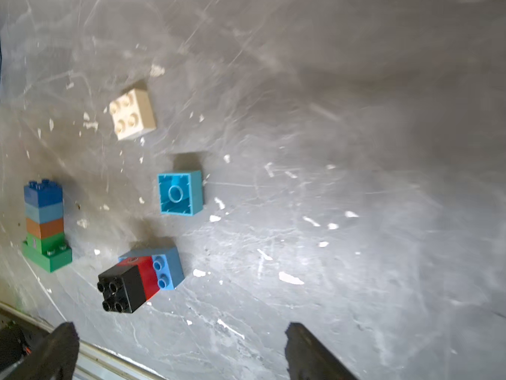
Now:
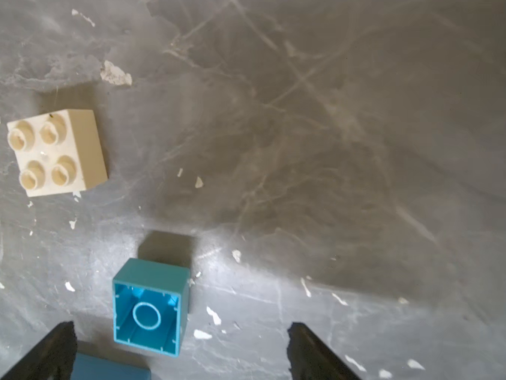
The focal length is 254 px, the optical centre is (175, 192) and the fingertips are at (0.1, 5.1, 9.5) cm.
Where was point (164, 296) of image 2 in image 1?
[183, 178]
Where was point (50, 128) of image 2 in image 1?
[126, 100]
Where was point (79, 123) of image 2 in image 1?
[139, 96]
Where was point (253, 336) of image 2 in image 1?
[244, 213]
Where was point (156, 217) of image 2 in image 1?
[182, 144]
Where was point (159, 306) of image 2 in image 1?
[181, 186]
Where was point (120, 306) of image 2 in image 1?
[162, 191]
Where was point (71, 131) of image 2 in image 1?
[135, 99]
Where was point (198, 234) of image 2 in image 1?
[205, 150]
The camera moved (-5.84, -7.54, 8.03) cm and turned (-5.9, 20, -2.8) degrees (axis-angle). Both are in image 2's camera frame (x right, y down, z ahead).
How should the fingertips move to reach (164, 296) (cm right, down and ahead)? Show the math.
Same point in image 1: (183, 178)
Lens distortion: small
With the camera's turn undone = (183, 178) rotated by (5.9, -20, 2.8) degrees = (92, 148)
Shift in y = 148 - 296 = -148 px
Pixels from centre = 148 - 192 = -44 px
Depth = (focal length * move down - pixels from centre * move ahead) / shift = (254 * (-7.54) - (-44) * 8.03) / (-148) = (-1915.16 - (-353.32)) / (-148) = -1561.84 / (-148) = 10.6 cm
Right of the camera ≈ -0.5 cm
Down from the camera ≈ 4.1 cm
Offset = (right, down, depth) - fingertips = (-0.5, 4.1, 10.6) - (0.1, 5.1, 9.5) = (-0.6, -1.0, 1.1) cm
Would closing now pinch that exact spot? maybe
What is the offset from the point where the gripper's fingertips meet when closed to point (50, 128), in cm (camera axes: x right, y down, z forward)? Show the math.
Same point in image 1: (126, 100)
Lens distortion: small, but non-square pixels can throw off triangulation
Depth by eye ≈ 10.6 cm
Right of the camera ≈ -5.3 cm
Down from the camera ≈ -2.5 cm
Offset = (right, down, depth) - fingertips = (-5.3, -2.5, 10.6) - (0.1, 5.1, 9.5) = (-5.4, -7.6, 1.1) cm
Would closing now pinch that exact spot? no
